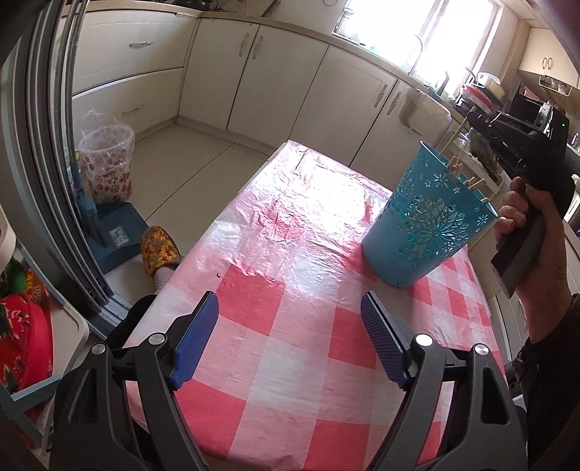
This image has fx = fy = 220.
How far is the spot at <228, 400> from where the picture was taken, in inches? Its depth is about 5 inches.
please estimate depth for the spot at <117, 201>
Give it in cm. Roughly 66 centimeters.
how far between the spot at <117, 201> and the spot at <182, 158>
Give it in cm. Around 45 centimeters.
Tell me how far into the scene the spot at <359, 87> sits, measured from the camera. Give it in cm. Looks like 89 centimeters.
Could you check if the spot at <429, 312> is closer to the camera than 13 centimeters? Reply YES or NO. NO
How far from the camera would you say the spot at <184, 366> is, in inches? 3 inches or so.
